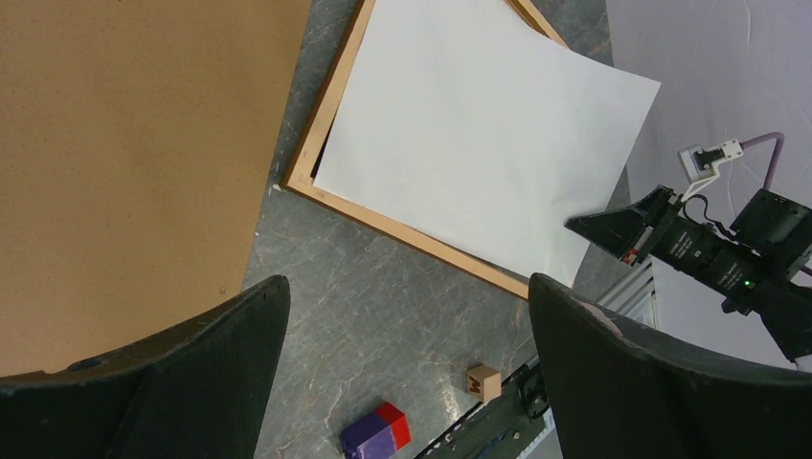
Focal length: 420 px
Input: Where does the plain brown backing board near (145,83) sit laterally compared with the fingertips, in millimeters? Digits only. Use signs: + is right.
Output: -184
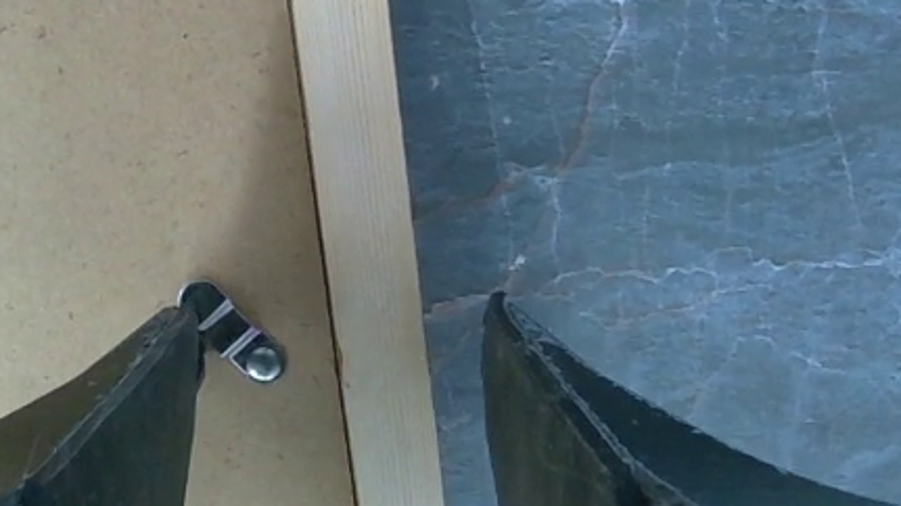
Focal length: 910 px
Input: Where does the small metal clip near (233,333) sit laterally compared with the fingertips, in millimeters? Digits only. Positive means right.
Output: -19
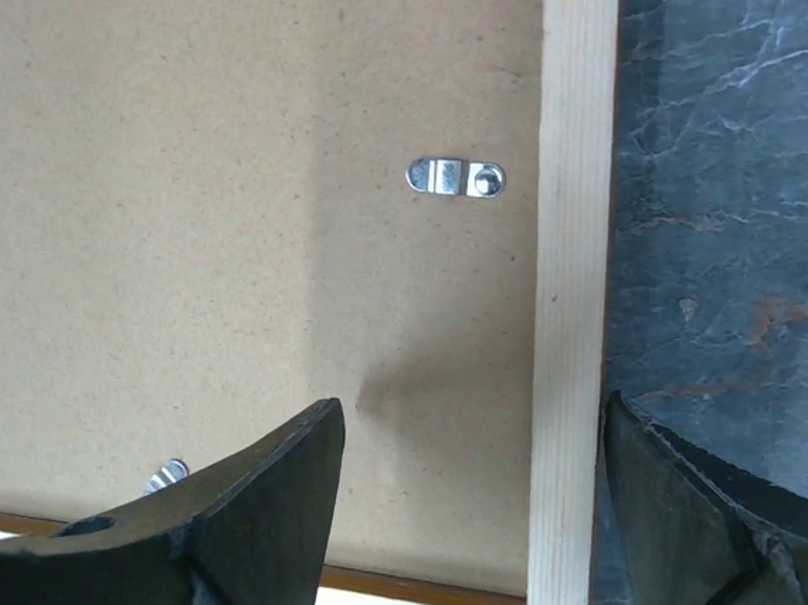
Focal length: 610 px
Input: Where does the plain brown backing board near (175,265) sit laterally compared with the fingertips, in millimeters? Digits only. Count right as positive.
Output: -83
